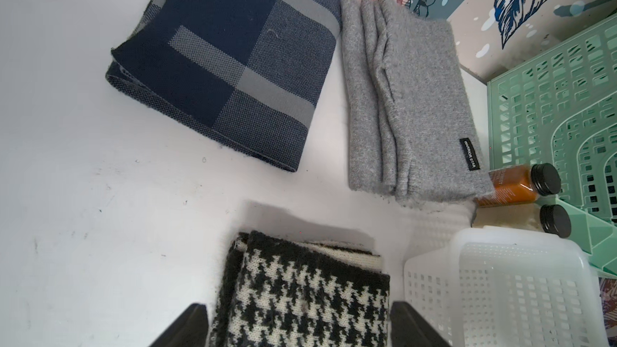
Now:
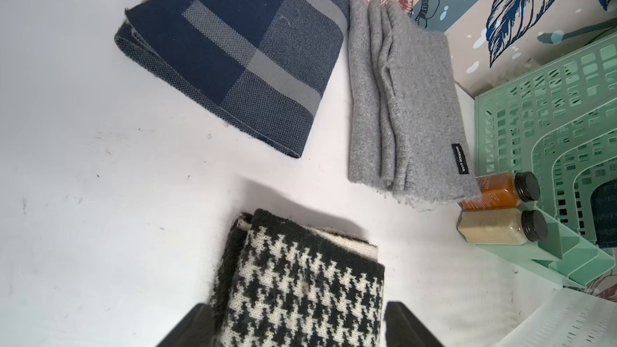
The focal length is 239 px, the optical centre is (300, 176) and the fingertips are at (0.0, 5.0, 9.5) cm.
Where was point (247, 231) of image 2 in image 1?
[243, 254]
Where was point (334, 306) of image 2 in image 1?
[336, 322]
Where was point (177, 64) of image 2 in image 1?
[166, 93]
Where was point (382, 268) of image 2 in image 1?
[387, 279]
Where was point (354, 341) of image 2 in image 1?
out of view
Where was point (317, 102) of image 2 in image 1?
[310, 113]
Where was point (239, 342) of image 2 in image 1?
out of view
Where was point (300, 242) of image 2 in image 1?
[297, 260]
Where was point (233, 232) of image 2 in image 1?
[231, 254]
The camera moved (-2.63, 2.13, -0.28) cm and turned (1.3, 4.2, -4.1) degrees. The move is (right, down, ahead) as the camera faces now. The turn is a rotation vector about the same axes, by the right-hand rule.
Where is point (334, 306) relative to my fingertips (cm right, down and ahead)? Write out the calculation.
Match in image 1: (336, 322)
Lens distortion: small
With the camera's turn undone = (336, 322) rotated by (-1.3, -4.2, 4.1) degrees = (308, 330)
Parallax in x = 308 - 334 = -26 px
Pixels from centre = 308 - 300 = 8 px
Depth = (focal length * move right - pixels from centre * move ahead) / parallax = (239 * (-2.63) - 8 * (-0.28)) / (-26) = (-628.57 - (-2.24)) / (-26) = -626.33 / (-26) = 24.1 cm
Right of the camera: about 3.4 cm
Down from the camera: about 12.3 cm
From the fingertips = (right, down, depth) - fingertips = (3.4, 12.3, 24.1) - (0.0, 5.0, 9.5) = (3.4, 7.3, 14.6) cm
Between the fingers? no
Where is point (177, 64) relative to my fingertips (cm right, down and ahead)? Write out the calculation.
Match in image 1: (166, 93)
Lens distortion: small
With the camera's turn undone = (166, 93) rotated by (-1.3, -4.2, 4.1) degrees = (150, 85)
Parallax in x = 150 - 177 = -27 px
Pixels from centre = 150 - 300 = -150 px
Depth = (focal length * move right - pixels from centre * move ahead) / parallax = (239 * (-2.63) - (-150) * (-0.28)) / (-27) = (-628.57 - 42) / (-27) = -670.57 / (-27) = 24.8 cm
Right of the camera: about -12.8 cm
Down from the camera: about -10.9 cm
From the fingertips = (right, down, depth) - fingertips = (-12.8, -10.9, 24.8) - (0.0, 5.0, 9.5) = (-12.8, -15.9, 15.3) cm
Between the fingers? no
